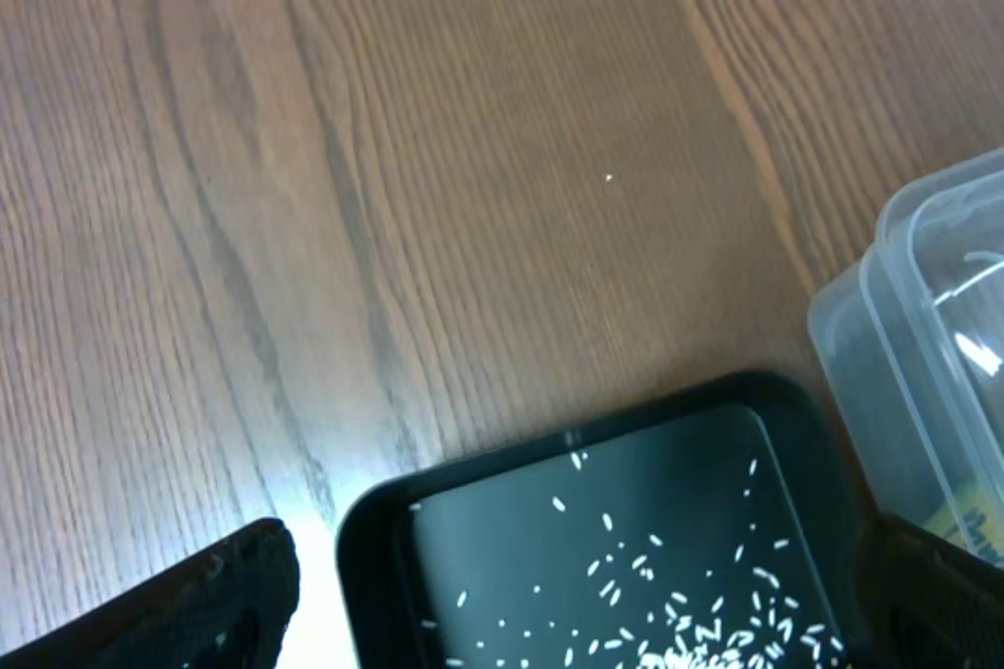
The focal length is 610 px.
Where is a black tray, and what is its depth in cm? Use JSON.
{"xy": [460, 530], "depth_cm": 25.7}
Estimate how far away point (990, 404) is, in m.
0.27
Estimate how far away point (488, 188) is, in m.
0.29
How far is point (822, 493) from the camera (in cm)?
24.9
